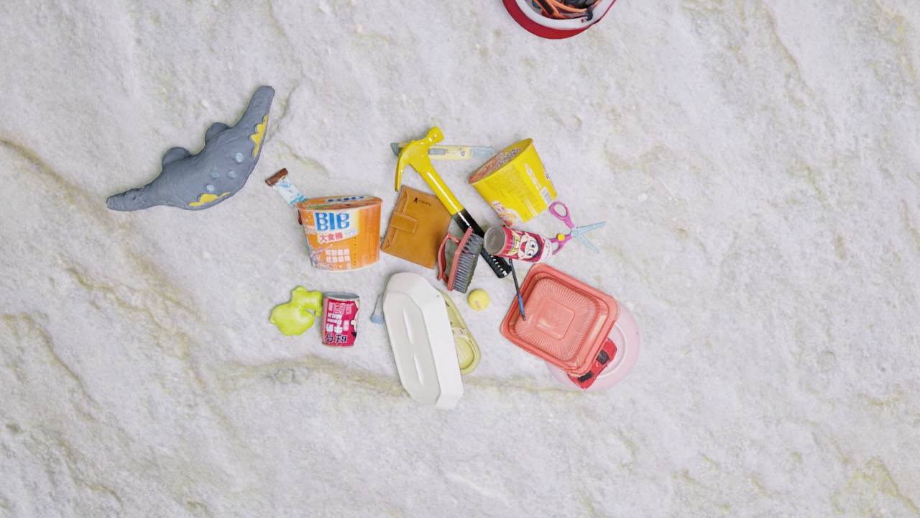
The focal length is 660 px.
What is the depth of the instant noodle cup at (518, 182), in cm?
117.2
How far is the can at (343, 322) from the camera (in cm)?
121.3
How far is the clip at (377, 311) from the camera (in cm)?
123.9
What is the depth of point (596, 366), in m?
1.21
